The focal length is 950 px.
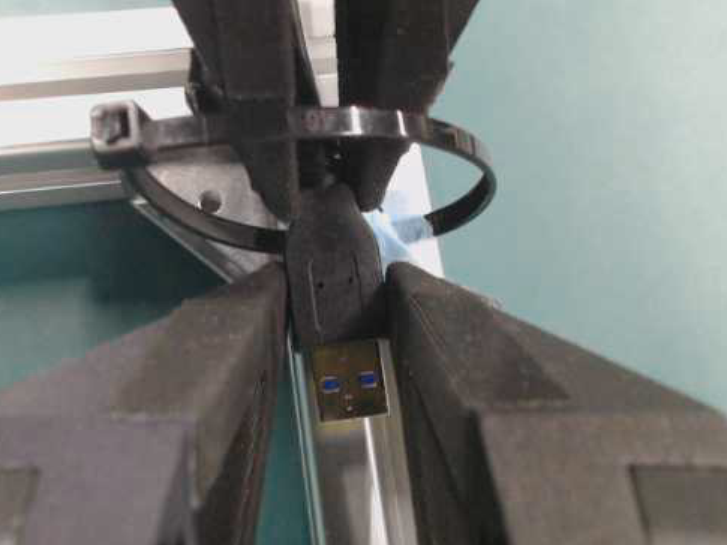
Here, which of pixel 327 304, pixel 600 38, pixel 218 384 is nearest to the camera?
pixel 218 384

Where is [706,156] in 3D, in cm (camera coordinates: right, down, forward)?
(8.1, -2.7, 22.9)

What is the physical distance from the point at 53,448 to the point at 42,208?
14.4 centimetres

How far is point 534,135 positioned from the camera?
225 mm

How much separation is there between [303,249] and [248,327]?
34mm

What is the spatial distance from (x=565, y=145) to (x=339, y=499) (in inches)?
4.05

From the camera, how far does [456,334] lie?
10.6 centimetres

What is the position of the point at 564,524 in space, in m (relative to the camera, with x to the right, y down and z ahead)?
(0.014, 0.017, 0.066)

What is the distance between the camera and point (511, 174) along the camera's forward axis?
0.22 meters

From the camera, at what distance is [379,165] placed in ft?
0.47

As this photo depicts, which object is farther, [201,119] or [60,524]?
[201,119]

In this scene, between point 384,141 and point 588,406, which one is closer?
point 588,406

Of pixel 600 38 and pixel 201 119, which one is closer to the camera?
pixel 201 119

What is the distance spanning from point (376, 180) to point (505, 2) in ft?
0.36

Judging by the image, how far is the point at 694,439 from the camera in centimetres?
7.5

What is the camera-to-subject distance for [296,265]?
14.2cm

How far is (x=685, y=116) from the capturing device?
23.2 cm

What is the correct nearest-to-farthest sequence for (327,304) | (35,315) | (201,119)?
(201,119)
(327,304)
(35,315)

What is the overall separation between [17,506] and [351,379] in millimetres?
82

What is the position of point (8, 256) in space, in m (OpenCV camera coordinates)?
(-0.076, -0.003, 0.200)

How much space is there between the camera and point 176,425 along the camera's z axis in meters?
0.07

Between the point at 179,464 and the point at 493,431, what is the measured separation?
25 mm

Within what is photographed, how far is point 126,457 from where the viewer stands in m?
0.07
